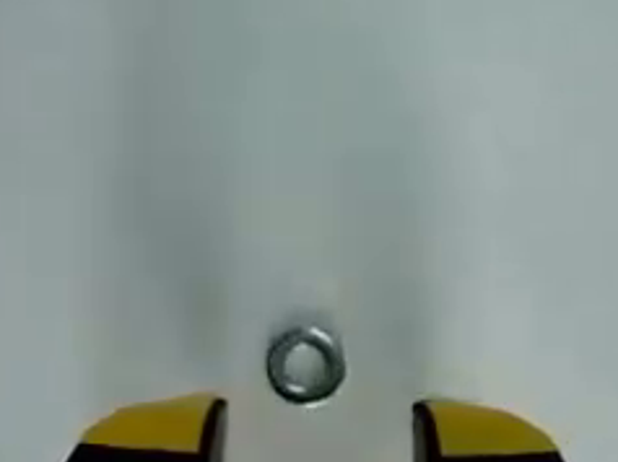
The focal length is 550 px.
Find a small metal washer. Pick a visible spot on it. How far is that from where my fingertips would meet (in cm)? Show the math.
Where the fingertips would meet: pixel (309, 418), depth ≈ 12.5 cm
Small metal washer: pixel (302, 388), depth ≈ 12.7 cm
Forward = object depth − fingertip depth = 12.7 − 12.5 = 0.2 cm
Right of the fingertips ≈ -0.2 cm
Down from the fingertips ≈ -0.8 cm
Distance = √(forward² + right² + down²) = √(0.2² + (-0.2)² + (-0.8)²) = 0.8 cm
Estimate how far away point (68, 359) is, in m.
0.132
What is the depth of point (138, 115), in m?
0.154
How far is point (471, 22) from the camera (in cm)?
15.7
